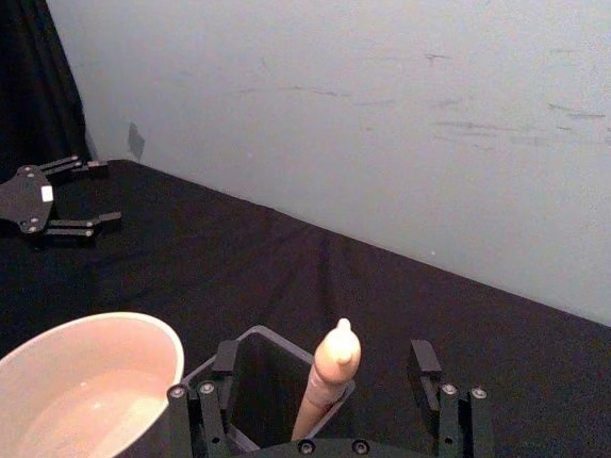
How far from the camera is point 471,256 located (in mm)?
435

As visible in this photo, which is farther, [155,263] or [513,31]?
[155,263]

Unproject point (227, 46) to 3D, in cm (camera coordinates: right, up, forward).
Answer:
(-10.3, 24.0, 54.4)

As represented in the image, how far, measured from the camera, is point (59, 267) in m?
0.51

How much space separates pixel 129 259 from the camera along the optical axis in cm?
51.8

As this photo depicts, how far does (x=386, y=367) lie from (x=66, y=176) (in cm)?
34.3

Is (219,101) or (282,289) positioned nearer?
(282,289)

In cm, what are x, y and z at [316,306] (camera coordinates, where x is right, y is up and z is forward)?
(1.1, -7.6, 41.4)

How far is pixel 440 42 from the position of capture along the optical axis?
0.37 metres

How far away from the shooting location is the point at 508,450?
0.28 metres

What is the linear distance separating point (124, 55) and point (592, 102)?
698 millimetres

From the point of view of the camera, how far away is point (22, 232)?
336 millimetres

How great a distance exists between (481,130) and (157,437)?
0.35 m

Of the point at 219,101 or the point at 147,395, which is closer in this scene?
the point at 147,395

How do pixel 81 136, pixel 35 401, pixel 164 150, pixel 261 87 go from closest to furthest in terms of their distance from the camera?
pixel 35 401, pixel 261 87, pixel 164 150, pixel 81 136

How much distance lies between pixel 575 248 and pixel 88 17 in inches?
32.82

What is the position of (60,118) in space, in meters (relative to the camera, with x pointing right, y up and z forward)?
(-0.529, 0.238, 0.892)

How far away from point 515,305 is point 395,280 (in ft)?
0.38

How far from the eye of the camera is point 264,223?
1.882 ft

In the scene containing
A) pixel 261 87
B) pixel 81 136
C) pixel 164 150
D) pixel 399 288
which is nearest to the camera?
pixel 399 288

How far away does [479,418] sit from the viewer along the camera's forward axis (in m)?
0.12

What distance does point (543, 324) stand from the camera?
369 mm

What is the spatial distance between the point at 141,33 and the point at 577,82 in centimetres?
61.7
